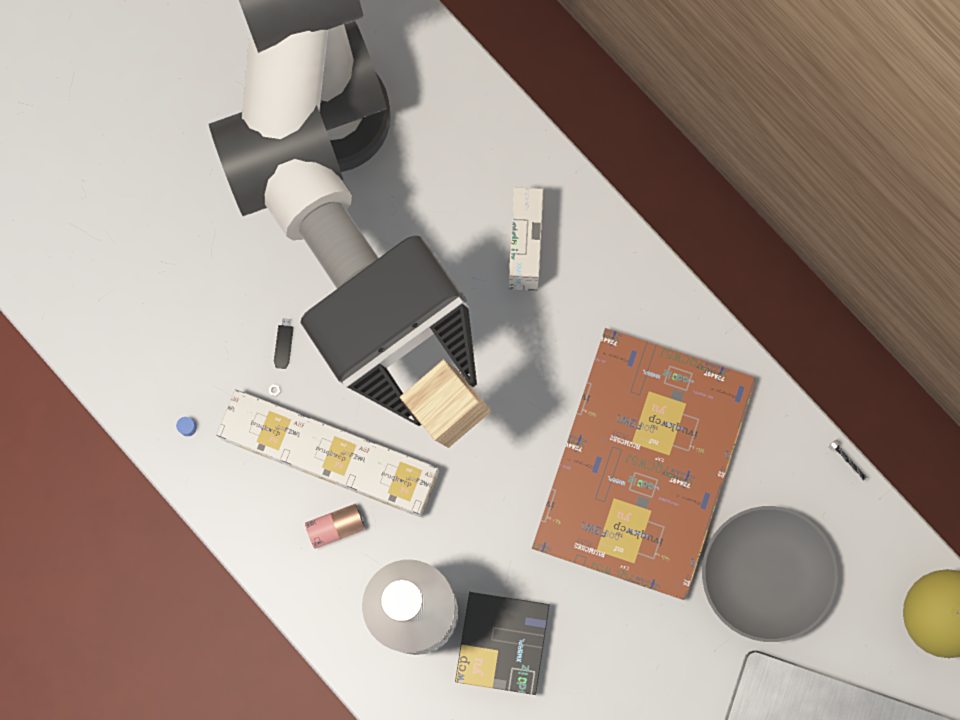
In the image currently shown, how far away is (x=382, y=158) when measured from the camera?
73.43 inches

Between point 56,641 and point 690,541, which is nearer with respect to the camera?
point 690,541

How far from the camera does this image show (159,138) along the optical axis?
6.134 feet

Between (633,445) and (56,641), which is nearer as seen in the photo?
(633,445)

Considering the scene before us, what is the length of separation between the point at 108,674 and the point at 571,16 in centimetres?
102.9

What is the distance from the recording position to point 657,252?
1849 millimetres

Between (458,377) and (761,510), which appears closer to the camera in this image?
(458,377)

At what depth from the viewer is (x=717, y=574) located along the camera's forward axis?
179.1 cm

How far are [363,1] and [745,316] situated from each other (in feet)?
2.674

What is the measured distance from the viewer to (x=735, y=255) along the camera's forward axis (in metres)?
2.517

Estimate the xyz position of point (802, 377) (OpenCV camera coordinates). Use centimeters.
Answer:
(40.9, 2.2, 249.1)

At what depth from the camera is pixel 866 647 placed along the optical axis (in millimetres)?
1789

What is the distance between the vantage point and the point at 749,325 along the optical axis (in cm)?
250.2

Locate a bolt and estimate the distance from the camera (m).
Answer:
(846, 458), 1.809 m

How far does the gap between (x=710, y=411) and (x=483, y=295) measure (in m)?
0.238

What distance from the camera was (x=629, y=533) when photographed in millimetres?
1789

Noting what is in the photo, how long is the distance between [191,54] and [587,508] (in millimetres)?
576

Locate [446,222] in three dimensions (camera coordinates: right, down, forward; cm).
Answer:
(-3.2, -13.0, 185.5)

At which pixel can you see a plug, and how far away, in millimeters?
[283, 344], 1832 millimeters
